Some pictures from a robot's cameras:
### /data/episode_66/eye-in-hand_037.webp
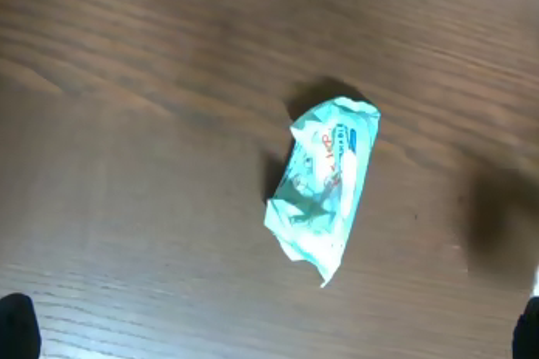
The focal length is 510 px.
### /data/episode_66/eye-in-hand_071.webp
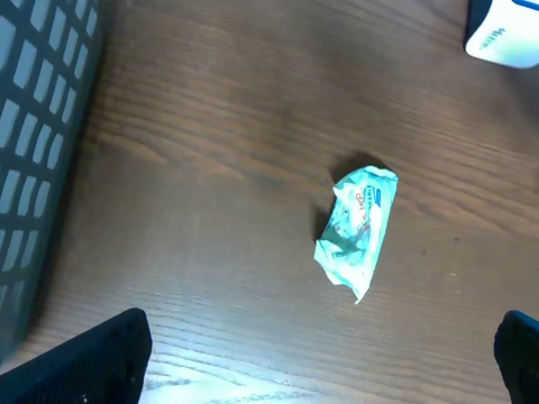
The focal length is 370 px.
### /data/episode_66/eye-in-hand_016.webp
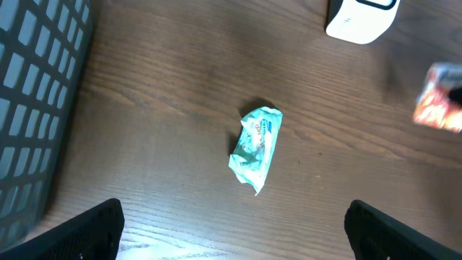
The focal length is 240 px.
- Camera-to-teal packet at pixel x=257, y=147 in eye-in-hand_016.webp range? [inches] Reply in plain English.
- I'd say 12.8 inches.
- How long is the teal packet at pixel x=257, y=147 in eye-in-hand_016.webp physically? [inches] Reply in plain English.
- 4.4 inches end to end.
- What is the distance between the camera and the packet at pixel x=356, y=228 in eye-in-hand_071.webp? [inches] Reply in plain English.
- About 12.8 inches from the camera.
